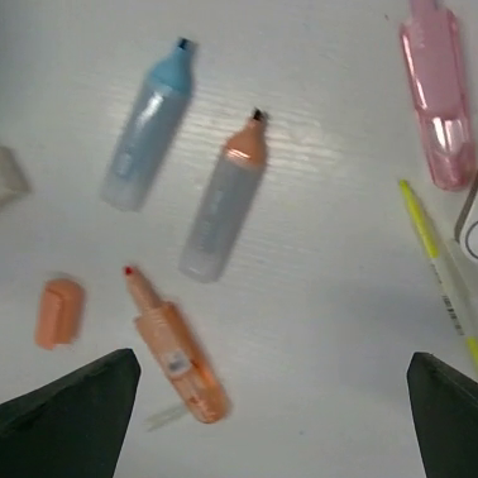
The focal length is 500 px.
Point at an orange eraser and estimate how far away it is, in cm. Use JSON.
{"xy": [63, 296], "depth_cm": 32.1}
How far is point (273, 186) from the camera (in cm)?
28.2
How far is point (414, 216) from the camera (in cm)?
26.5
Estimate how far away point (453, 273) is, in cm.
27.1
